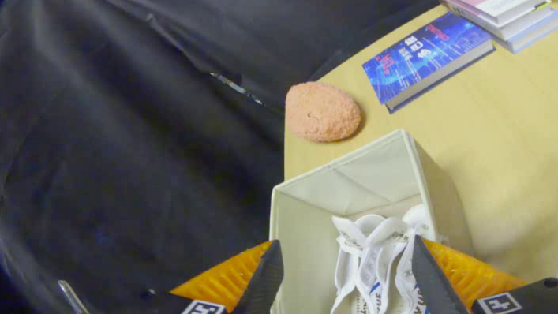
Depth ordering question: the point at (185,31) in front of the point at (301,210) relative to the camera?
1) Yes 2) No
2
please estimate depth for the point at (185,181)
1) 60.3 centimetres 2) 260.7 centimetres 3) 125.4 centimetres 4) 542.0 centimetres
1
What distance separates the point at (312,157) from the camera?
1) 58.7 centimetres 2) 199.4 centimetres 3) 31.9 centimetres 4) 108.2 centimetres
1
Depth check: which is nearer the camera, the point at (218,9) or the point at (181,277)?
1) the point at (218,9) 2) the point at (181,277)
2
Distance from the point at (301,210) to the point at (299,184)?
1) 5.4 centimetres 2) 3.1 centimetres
1
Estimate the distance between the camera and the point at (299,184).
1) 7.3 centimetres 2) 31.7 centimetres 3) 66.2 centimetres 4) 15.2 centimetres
2
